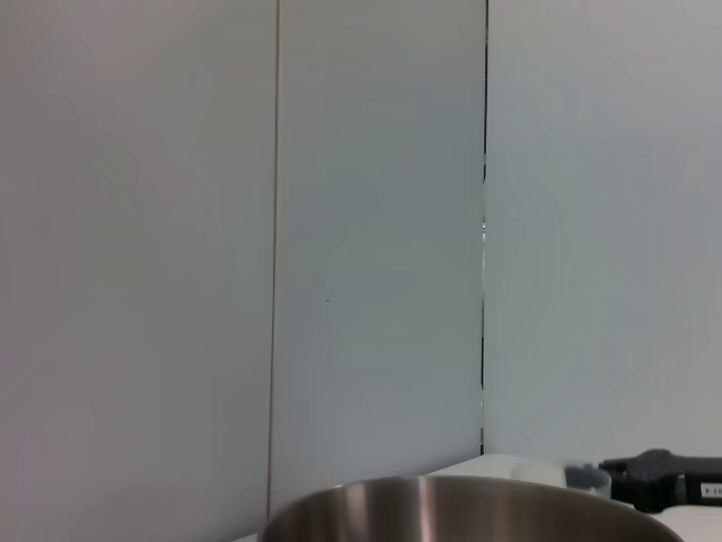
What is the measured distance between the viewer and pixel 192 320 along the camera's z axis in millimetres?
574

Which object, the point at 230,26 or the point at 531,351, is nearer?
the point at 230,26

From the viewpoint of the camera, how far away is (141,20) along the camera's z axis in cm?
54.0

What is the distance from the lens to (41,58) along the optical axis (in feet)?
1.567

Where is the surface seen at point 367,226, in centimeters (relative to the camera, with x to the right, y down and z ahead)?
(1.5, -5.2, 75.7)

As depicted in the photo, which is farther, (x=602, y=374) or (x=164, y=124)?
(x=602, y=374)

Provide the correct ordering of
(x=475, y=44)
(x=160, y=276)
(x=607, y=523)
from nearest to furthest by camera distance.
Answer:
(x=607, y=523) < (x=160, y=276) < (x=475, y=44)

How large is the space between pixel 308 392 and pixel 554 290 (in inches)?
14.78

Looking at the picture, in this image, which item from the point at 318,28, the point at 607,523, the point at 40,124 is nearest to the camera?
the point at 607,523

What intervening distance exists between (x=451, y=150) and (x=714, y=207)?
31.2 cm

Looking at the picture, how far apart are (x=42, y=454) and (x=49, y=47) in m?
0.282

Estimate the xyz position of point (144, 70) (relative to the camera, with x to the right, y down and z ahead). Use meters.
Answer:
(-0.163, -0.159, 0.542)

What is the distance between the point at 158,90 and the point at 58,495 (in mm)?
313

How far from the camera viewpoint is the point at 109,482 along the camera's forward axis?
518mm

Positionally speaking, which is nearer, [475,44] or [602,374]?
[602,374]

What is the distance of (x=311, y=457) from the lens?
684mm

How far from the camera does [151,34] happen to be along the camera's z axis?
1.796 ft

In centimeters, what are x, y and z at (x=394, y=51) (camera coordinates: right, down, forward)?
(4.8, -26.0, 80.6)

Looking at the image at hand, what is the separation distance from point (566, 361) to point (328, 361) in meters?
0.336

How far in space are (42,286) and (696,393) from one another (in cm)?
67.4

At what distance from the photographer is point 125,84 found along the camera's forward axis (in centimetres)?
52.8

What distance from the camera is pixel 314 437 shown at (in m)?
0.685

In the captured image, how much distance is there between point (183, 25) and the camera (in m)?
0.572
